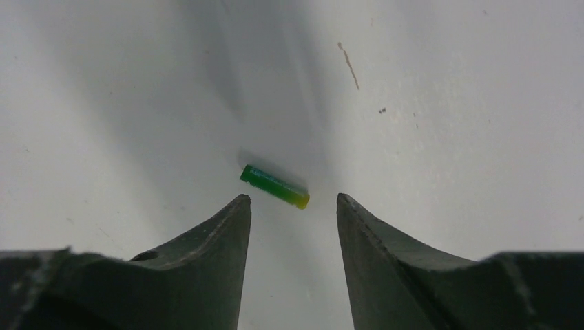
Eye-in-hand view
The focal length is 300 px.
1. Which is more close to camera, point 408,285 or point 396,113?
point 408,285
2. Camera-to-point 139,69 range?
approx. 167 mm
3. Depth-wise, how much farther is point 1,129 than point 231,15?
approx. 41 mm
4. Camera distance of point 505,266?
approx. 36 mm
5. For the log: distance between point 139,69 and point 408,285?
approx. 174 mm
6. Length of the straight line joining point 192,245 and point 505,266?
approx. 74 mm
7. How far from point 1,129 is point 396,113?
approx. 249 mm
